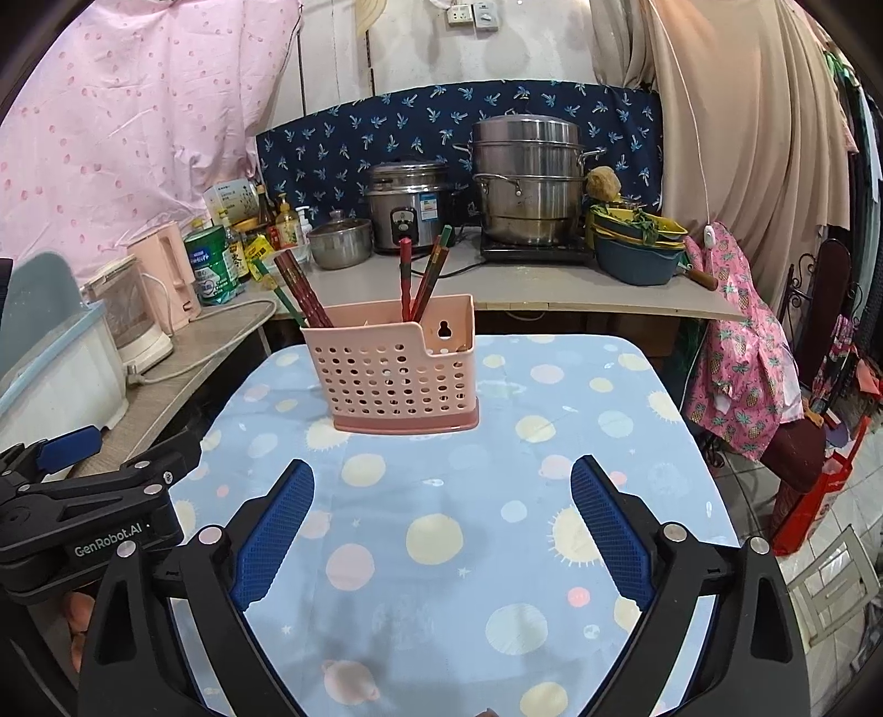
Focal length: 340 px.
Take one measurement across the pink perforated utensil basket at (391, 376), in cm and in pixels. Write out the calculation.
True span ≈ 16.0 cm
Edge pixels: (386, 301), (396, 434)
Span in the image = √((396 - 386)² + (434 - 301)²) = 133 px
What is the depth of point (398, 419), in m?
0.40
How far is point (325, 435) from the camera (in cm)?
41.5
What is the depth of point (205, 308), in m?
0.71
